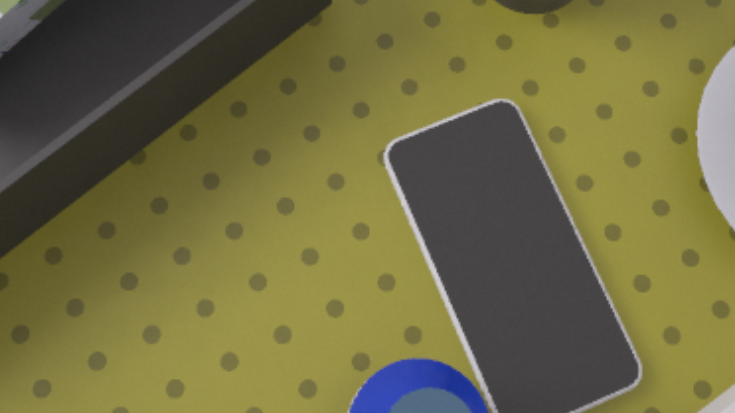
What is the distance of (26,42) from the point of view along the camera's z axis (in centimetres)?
53.6

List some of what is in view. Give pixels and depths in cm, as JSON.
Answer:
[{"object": "phone", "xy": [512, 267], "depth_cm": 51.4}]

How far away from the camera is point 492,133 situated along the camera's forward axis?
52.7cm

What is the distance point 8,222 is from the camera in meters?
0.483

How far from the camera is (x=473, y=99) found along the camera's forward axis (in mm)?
539

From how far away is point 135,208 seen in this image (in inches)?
20.60

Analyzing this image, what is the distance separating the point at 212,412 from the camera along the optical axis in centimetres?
50.5
